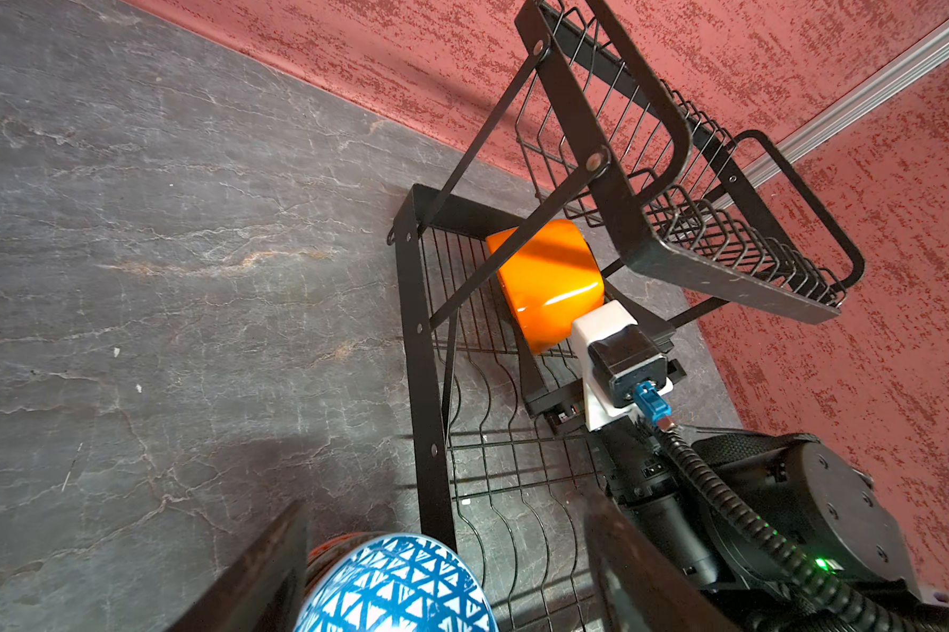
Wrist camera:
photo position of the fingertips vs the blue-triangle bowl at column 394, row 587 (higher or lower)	Higher
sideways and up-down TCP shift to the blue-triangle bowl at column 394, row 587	2.9 cm left, then 12.5 cm down
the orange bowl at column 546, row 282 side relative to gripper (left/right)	Right
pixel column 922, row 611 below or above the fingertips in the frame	Below
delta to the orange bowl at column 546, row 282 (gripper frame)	8.1 cm right, then 2.6 cm down, then 21.1 cm forward
